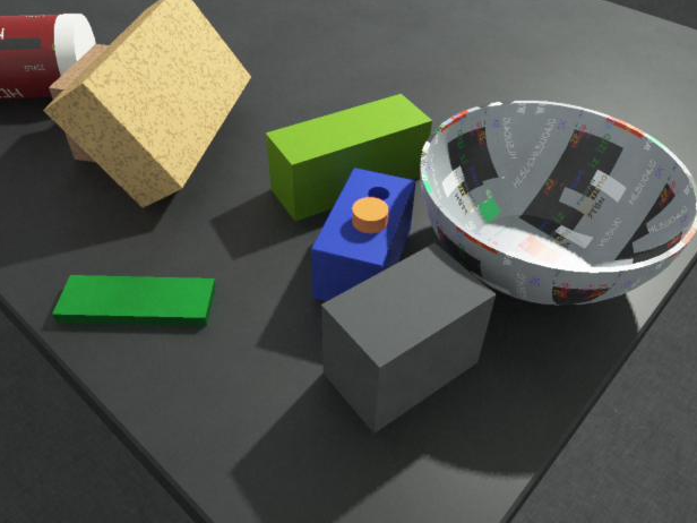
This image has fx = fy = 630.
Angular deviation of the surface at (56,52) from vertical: 32°
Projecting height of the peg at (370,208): 1.0 centimetres
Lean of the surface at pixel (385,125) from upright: 90°
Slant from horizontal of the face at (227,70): 55°
